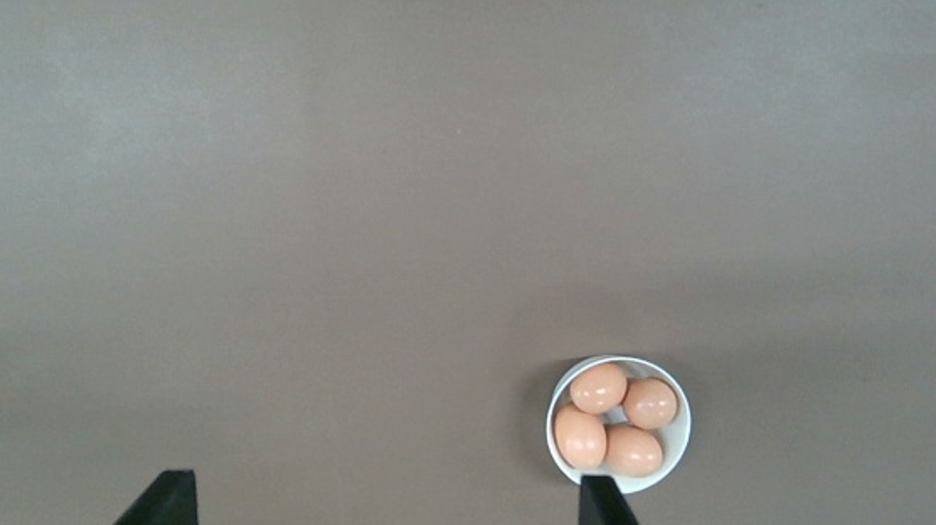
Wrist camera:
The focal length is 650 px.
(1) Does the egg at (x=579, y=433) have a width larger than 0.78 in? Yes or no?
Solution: Yes.
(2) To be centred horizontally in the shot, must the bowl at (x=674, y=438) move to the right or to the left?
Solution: Left.
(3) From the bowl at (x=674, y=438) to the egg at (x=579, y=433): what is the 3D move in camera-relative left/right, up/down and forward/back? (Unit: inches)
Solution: Left by 3.1 in / up by 0.2 in / back by 0.1 in.
